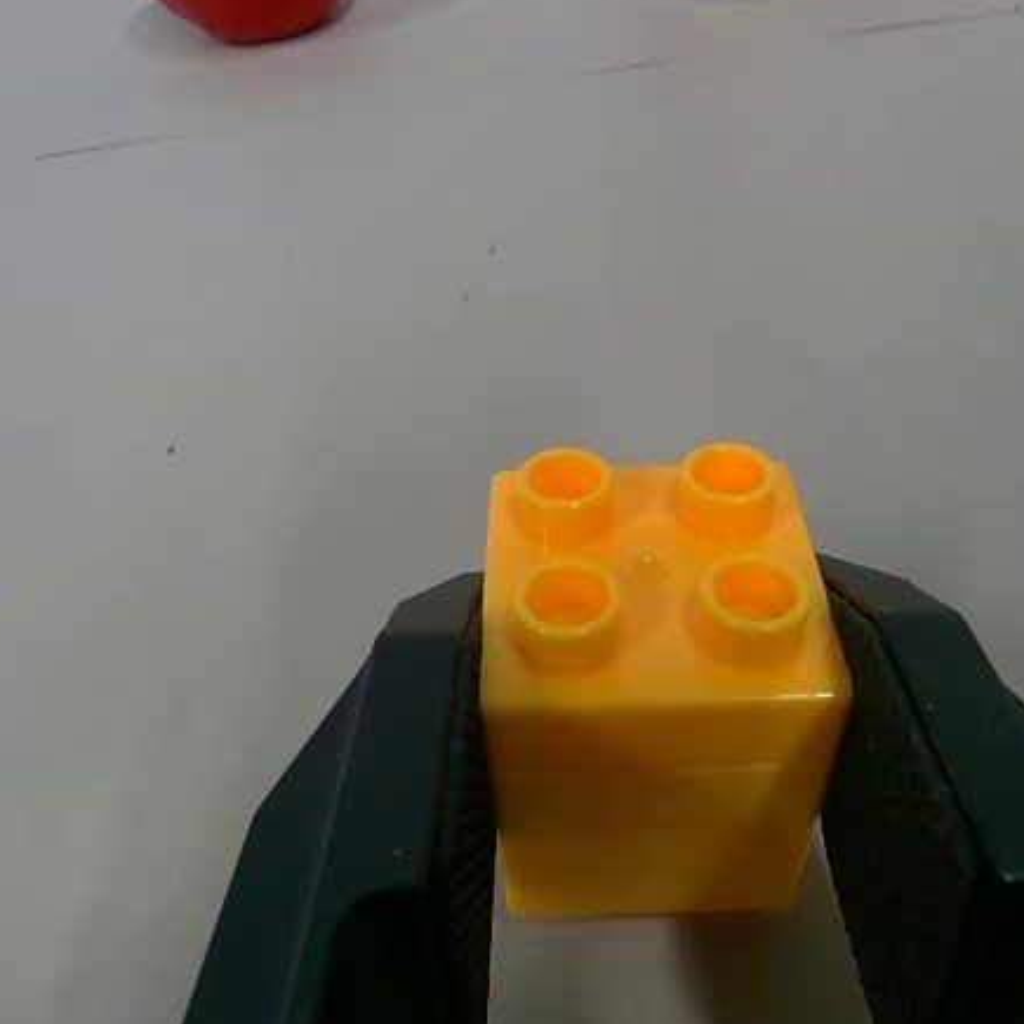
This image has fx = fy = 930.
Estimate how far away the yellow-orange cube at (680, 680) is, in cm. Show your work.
True size ≈ 3.1 cm
Endpoints: (481, 686), (848, 676)
Size in pixels = √((848 - 481)² + (686 - 676)²) = 367 px
Distance from the camera = focal length × true size / size in pixels = 930 × 3.1 / 367 = 7.9 cm
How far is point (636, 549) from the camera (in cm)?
8.7
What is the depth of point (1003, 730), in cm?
6.5
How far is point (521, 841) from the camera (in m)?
0.089
